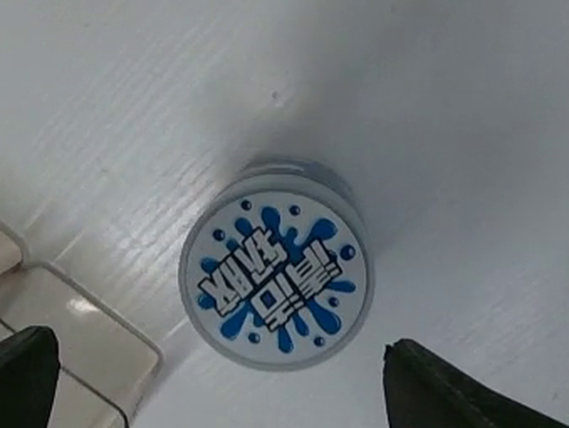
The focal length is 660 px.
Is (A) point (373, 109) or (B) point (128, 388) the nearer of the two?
(A) point (373, 109)

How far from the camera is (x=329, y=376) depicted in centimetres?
28.9

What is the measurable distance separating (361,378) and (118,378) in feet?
0.363

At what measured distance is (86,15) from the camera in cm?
26.6

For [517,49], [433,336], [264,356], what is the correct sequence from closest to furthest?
[264,356]
[517,49]
[433,336]

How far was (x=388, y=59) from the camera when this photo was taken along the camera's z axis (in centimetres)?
26.3

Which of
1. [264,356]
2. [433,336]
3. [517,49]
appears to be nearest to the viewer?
[264,356]

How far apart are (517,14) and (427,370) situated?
0.602 feet

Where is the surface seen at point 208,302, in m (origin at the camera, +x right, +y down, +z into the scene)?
(-0.025, 0.029, 0.213)

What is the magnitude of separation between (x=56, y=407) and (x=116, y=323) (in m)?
0.054

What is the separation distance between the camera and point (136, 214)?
28.0 centimetres

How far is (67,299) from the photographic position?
0.944ft

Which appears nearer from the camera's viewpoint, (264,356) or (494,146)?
(264,356)

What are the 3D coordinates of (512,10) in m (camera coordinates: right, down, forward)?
(0.084, -0.075, 0.257)

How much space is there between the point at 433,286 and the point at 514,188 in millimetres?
50

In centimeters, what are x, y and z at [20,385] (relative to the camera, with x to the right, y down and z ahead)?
(-5.2, 3.3, 12.3)

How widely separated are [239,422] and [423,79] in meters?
0.168

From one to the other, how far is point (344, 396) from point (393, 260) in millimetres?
66

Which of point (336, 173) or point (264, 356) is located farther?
point (336, 173)

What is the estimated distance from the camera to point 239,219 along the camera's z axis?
20.7 cm

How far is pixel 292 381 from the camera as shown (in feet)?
0.953

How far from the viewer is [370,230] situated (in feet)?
0.904

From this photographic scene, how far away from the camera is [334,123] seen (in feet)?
0.880
